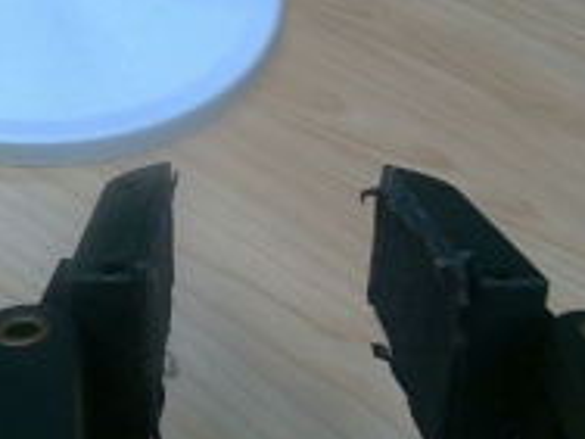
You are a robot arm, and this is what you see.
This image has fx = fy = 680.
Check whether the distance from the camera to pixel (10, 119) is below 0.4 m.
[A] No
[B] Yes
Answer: [B]
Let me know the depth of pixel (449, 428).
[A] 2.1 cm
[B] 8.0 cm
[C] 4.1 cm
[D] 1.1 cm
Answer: [B]
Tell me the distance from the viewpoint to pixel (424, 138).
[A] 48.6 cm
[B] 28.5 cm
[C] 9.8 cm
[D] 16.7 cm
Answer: [B]
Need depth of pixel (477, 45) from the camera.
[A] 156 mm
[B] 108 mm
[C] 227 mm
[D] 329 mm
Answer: [D]
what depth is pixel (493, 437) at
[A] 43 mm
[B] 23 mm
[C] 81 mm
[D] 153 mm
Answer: [C]
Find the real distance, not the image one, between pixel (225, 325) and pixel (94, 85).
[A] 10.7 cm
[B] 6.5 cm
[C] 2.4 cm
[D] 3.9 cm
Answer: [A]
